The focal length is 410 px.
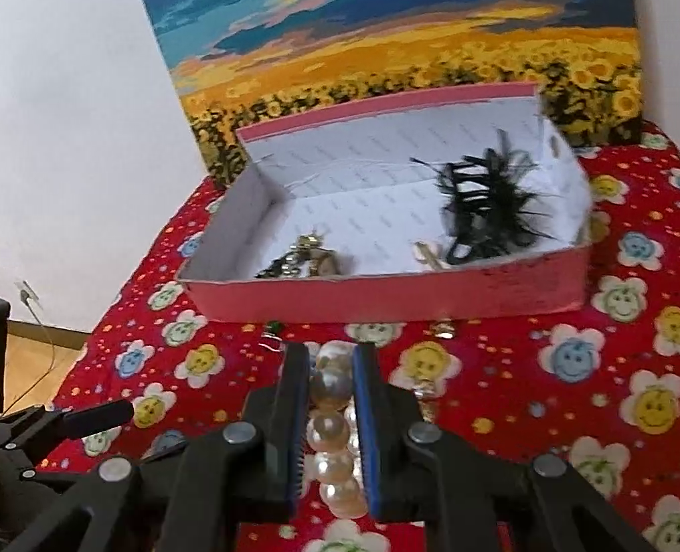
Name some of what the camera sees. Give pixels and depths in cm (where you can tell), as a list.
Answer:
- red smiley tablecloth [662,390]: 16.9 cm
- sunflower painting [394,9]: 31.4 cm
- white pearl bracelet [335,430]

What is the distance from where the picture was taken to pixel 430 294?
0.237 m

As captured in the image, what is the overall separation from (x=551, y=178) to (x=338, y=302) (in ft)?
0.698

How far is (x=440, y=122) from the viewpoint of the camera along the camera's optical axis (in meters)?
0.325

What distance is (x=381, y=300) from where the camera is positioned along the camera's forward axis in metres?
0.250

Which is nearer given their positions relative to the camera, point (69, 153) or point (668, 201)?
point (668, 201)

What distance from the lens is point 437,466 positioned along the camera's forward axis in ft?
0.222

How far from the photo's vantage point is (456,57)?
1.084 feet

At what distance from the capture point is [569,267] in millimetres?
204

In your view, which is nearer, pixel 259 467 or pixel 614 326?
pixel 259 467

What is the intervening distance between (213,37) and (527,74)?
0.322 m

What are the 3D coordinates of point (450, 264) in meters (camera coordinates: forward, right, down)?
(0.274, 0.075, -0.007)

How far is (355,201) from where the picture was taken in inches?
15.01

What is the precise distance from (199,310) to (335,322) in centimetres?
12.9

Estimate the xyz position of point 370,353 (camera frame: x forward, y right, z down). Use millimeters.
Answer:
(114, 9, 22)

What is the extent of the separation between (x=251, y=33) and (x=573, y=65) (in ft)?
1.053

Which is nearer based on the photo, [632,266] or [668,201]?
[632,266]

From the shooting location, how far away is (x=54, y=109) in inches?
20.50
